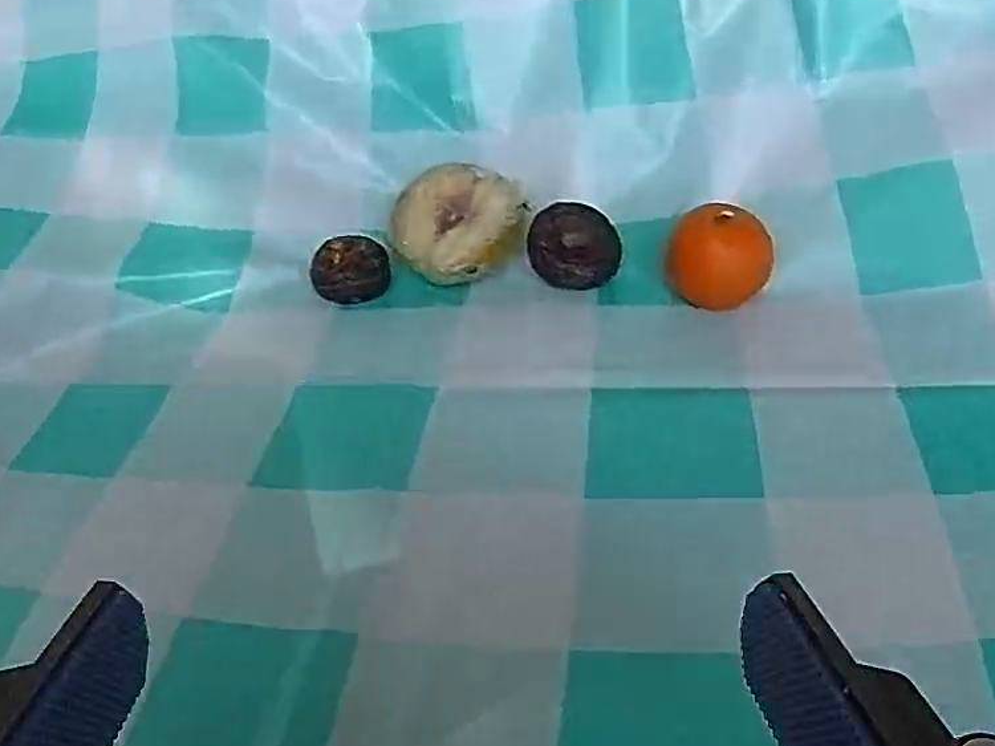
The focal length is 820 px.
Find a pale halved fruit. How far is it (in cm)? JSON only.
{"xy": [454, 240], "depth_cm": 35.8}
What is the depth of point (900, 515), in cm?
22.3
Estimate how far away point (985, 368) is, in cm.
26.7
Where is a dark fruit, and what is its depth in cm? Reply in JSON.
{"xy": [349, 270], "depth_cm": 36.2}
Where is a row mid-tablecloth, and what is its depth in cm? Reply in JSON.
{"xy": [654, 499], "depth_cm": 24.6}
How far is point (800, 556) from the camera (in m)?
0.218
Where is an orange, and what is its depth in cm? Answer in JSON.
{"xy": [719, 255], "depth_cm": 31.1}
